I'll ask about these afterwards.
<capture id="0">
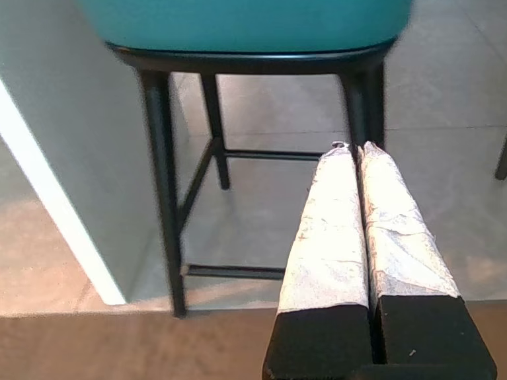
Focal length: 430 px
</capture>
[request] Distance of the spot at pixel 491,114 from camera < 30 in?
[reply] no
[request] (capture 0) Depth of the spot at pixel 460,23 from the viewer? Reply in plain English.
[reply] Measured from the camera, the spot at pixel 460,23 is 69.4 in away.
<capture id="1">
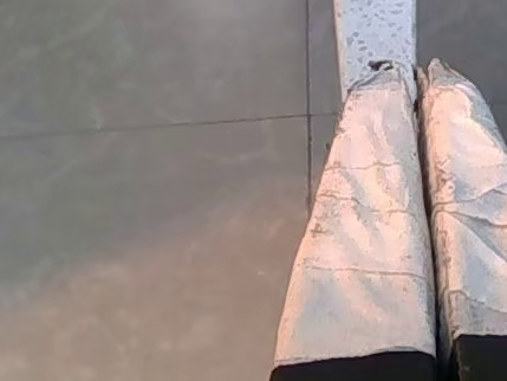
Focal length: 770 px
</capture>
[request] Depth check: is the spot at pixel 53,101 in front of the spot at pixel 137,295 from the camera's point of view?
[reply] no
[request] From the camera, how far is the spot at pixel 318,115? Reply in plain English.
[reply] The spot at pixel 318,115 has a depth from the camera of 45.9 in.
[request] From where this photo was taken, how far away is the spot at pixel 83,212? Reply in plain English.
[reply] The depth at the spot at pixel 83,212 is 42.5 in.
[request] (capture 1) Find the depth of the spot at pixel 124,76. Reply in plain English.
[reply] The distance from the camera to the spot at pixel 124,76 is 51.5 in.
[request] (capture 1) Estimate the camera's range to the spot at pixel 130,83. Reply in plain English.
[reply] The spot at pixel 130,83 is at a depth of 50.7 in.
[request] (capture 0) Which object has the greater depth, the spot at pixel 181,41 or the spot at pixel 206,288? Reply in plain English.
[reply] Between the spot at pixel 181,41 and the spot at pixel 206,288, the object deeper in the scene is the spot at pixel 206,288.
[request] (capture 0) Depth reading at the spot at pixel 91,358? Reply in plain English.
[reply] The image puts the spot at pixel 91,358 at a depth of 32.8 in.
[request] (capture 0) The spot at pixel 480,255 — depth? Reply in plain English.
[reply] The camera is separated from the spot at pixel 480,255 by 34.1 in.
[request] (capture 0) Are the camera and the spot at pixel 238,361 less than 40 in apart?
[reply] yes
